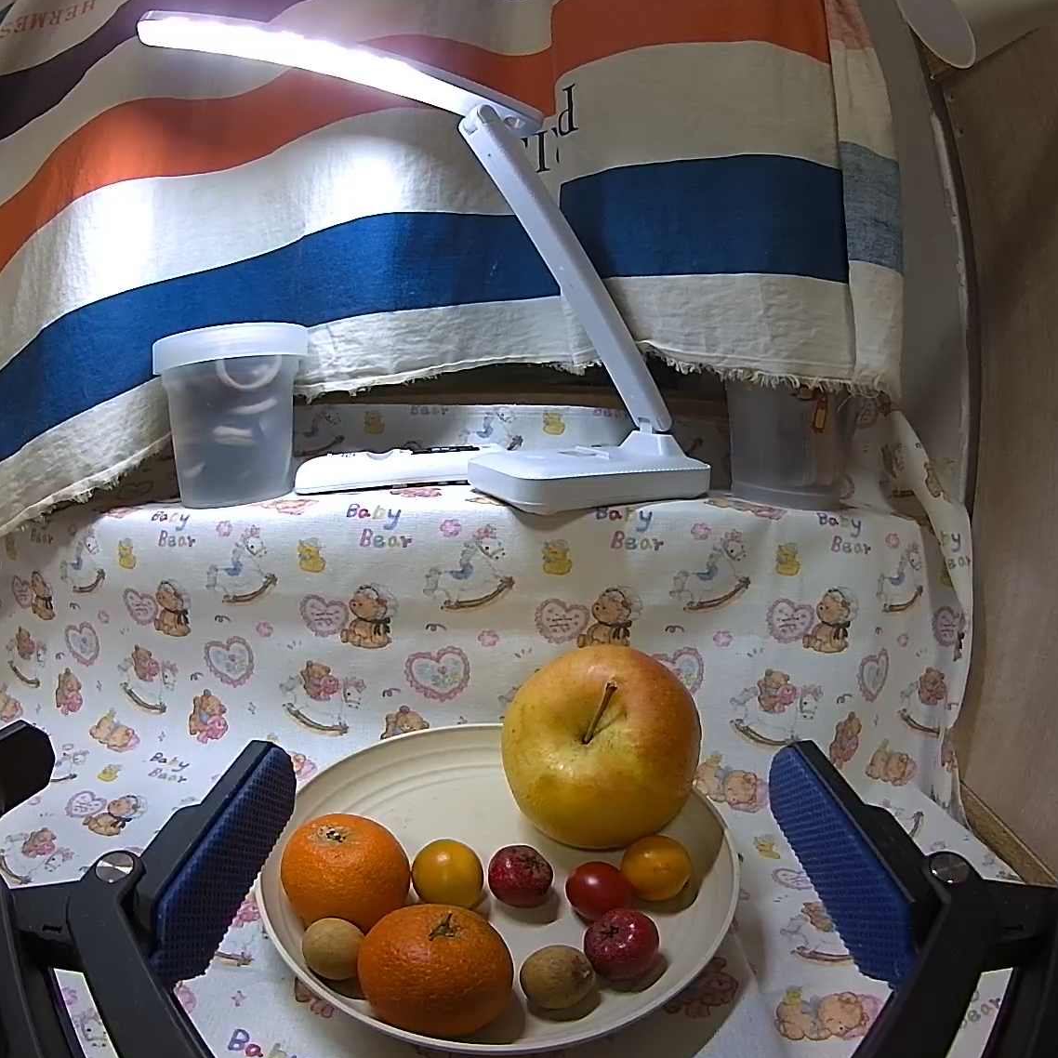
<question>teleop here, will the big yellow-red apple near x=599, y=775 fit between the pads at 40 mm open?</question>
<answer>no</answer>
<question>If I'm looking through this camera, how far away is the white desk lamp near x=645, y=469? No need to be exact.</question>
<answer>30 cm</answer>
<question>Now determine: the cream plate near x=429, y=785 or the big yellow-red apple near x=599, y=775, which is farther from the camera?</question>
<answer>the cream plate</answer>
